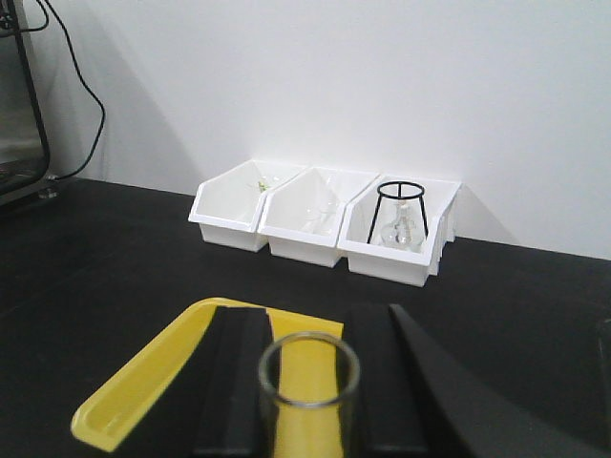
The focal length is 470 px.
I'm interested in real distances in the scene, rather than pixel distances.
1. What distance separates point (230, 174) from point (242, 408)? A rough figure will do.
Around 38 inches.
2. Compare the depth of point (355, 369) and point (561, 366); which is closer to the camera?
Point (355, 369), I think.
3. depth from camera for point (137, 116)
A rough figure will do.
About 48 inches from the camera.
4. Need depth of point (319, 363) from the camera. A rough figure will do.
Depth: 4 inches.
